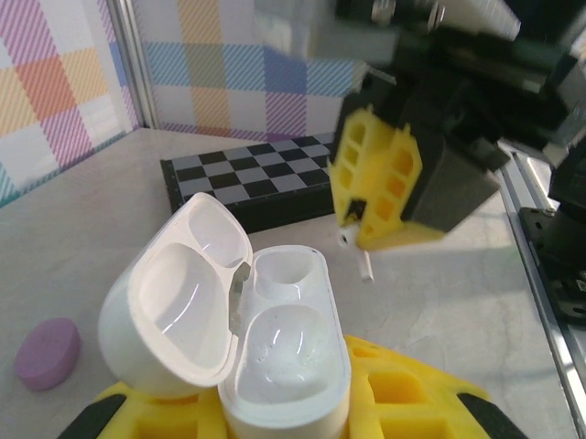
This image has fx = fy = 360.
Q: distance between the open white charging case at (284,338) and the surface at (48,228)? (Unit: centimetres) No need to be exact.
52
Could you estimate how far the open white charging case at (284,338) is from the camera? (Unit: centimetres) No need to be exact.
7
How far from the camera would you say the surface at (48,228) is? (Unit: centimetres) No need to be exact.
48
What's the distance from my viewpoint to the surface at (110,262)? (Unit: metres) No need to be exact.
0.42
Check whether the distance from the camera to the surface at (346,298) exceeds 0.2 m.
yep
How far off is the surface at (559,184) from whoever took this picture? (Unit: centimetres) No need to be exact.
35
